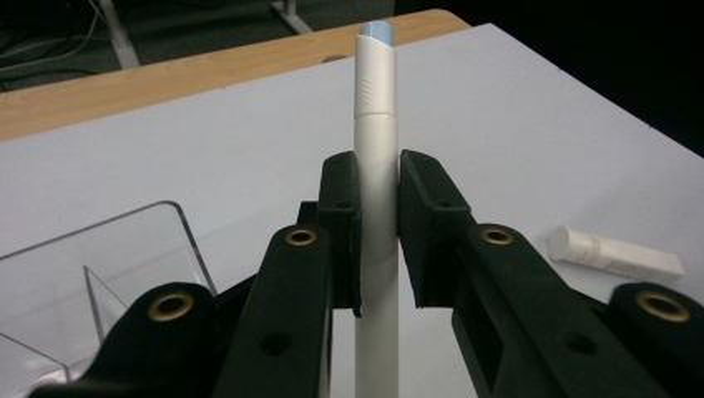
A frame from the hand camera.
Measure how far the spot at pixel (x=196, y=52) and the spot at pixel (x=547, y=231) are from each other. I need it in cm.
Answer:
163.8
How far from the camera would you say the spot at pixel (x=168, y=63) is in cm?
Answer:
41.0
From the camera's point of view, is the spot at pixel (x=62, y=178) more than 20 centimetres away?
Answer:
yes
